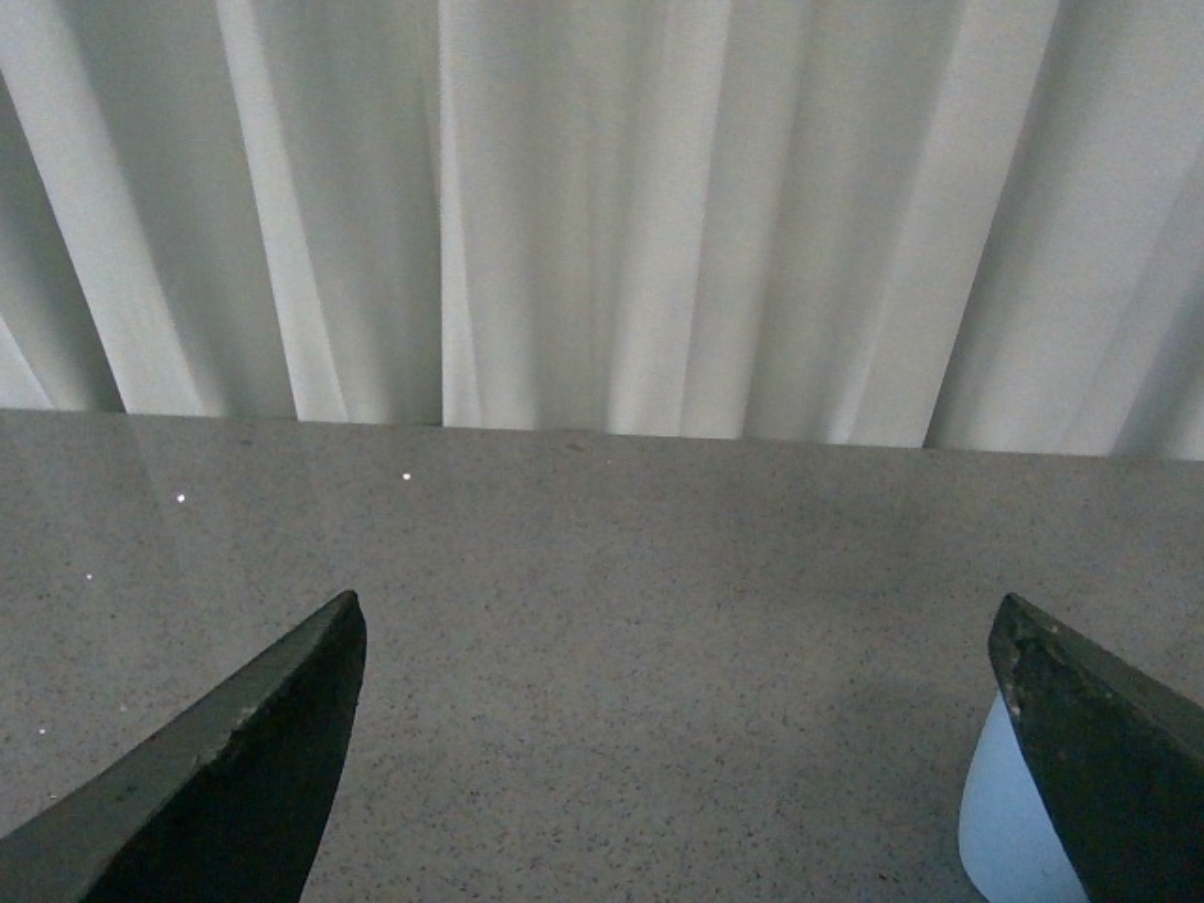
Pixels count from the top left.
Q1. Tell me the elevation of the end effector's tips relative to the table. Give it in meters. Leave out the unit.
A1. 0.267

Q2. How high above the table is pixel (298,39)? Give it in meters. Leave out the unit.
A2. 0.309

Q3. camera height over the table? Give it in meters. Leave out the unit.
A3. 0.339

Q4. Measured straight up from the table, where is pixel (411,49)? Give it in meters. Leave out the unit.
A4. 0.303

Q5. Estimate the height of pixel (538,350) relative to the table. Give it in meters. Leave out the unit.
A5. 0.079

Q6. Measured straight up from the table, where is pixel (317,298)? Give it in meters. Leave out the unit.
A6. 0.129

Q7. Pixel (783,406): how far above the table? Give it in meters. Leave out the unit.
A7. 0.029

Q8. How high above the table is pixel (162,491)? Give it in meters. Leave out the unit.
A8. 0.000

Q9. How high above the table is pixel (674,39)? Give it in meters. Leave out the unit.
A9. 0.316

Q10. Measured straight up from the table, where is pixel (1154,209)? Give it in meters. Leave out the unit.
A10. 0.220

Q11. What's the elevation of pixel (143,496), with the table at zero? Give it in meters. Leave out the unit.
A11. 0.000

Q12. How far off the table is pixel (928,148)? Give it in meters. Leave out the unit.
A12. 0.255

